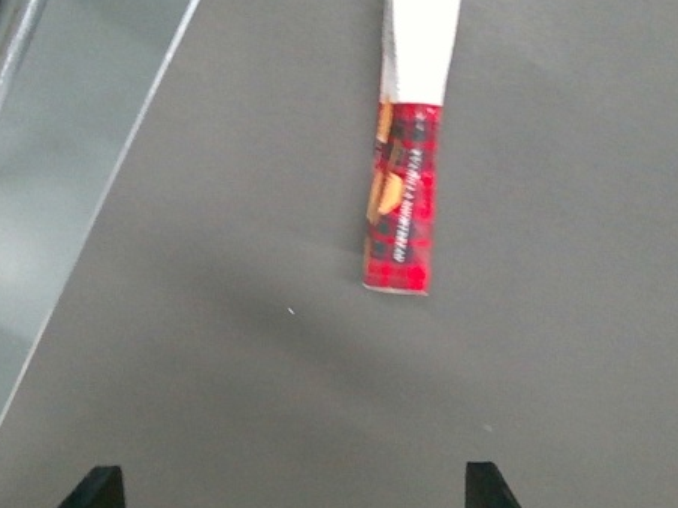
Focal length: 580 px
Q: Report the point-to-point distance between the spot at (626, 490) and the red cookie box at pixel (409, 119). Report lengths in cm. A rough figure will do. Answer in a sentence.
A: The real-world distance between the spot at (626, 490) and the red cookie box at pixel (409, 119) is approximately 40cm.
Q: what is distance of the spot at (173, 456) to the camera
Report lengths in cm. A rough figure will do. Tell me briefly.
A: The spot at (173, 456) lies at roughly 55cm from the camera.
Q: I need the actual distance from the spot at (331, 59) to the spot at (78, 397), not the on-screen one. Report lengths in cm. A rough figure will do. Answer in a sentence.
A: As the crow flies, the spot at (331, 59) to the spot at (78, 397) is 38cm.
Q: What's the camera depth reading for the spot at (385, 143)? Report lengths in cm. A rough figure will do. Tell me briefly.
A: From the lens, the spot at (385, 143) is about 38cm away.
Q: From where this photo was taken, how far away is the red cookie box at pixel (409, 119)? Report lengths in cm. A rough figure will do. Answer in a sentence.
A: The range from the camera to the red cookie box at pixel (409, 119) is 35cm.
